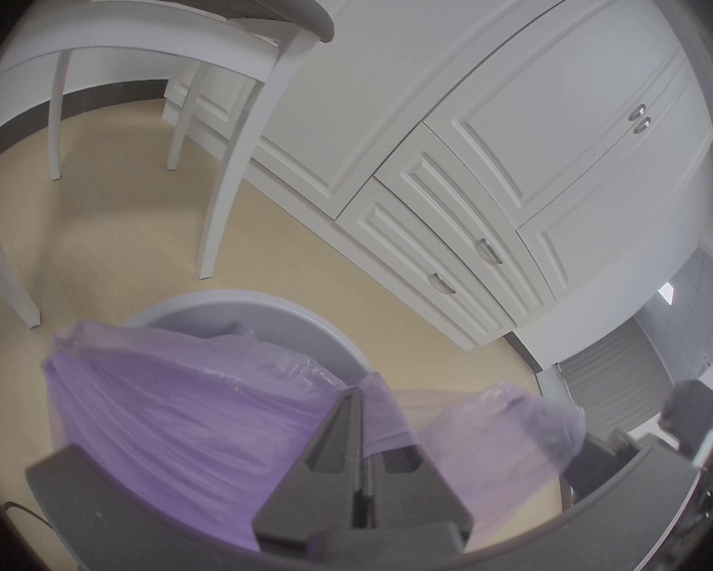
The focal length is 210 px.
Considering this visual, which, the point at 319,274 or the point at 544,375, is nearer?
the point at 319,274

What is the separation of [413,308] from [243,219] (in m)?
0.640

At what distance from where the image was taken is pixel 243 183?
58.0 centimetres

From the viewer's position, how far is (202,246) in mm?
307

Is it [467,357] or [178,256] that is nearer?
[178,256]

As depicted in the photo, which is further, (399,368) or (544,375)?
(544,375)

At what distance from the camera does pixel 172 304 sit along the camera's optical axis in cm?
10.7

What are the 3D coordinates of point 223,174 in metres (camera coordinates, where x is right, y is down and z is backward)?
(-0.170, -0.140, -0.222)

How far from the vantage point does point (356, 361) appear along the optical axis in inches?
7.25

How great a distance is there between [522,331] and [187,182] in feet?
7.073

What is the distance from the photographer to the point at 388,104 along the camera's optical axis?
0.397m

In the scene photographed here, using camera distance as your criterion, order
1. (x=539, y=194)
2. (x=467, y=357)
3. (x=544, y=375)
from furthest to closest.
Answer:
1. (x=544, y=375)
2. (x=467, y=357)
3. (x=539, y=194)

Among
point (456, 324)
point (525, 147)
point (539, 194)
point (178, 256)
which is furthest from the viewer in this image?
point (456, 324)

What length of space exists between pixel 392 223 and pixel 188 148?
0.713 meters

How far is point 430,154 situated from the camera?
44.8 cm

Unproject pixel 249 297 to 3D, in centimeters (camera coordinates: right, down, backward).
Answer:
(-8.0, 0.9, -14.7)

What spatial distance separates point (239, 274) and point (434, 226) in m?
0.510

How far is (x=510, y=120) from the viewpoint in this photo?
34.9 centimetres

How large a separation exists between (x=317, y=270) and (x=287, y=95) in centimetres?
48.4

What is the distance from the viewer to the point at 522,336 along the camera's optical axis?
4.786 feet

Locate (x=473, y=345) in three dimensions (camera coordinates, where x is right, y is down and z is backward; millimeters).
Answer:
(518, 269, -845)

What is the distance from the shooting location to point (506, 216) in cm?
49.5

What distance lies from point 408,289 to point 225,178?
63.1cm
